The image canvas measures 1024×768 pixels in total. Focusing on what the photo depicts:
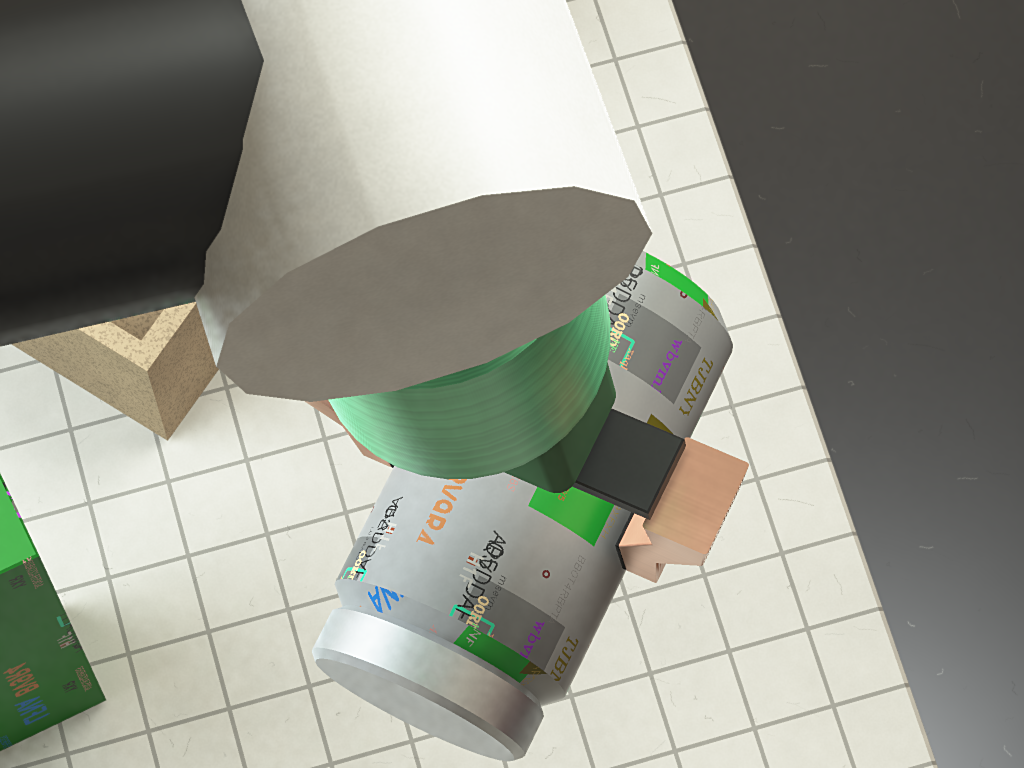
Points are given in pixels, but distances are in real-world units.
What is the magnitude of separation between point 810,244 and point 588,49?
80.0 cm

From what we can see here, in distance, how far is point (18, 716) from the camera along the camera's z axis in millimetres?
1093

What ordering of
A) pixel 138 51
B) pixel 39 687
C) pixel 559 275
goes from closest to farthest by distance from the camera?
pixel 138 51 < pixel 559 275 < pixel 39 687

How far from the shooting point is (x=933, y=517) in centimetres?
193.8

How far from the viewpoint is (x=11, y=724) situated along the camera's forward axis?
43.20 inches

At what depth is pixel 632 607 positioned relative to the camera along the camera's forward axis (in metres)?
1.141

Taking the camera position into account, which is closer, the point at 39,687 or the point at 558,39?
the point at 558,39

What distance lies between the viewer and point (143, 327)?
3.854ft

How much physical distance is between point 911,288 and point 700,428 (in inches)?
33.51

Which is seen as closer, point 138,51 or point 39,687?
point 138,51

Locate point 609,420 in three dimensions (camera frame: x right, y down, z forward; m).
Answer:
(0.023, 0.009, 0.719)

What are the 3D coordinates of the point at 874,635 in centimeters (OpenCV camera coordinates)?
(13.4, 9.3, 113.8)

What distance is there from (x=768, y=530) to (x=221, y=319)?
2.108ft

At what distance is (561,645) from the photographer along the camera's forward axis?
764mm

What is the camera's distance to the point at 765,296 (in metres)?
1.184

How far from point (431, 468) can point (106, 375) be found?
1.579 ft

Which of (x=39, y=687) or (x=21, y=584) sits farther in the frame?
(x=39, y=687)

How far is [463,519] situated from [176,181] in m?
0.253

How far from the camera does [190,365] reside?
3.726 feet

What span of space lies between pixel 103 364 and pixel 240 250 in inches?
23.89

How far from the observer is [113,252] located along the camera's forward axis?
520mm

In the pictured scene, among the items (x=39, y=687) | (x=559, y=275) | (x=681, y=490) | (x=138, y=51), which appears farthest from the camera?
(x=39, y=687)

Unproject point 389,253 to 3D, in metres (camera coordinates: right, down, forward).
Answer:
(-0.021, -0.022, 0.519)
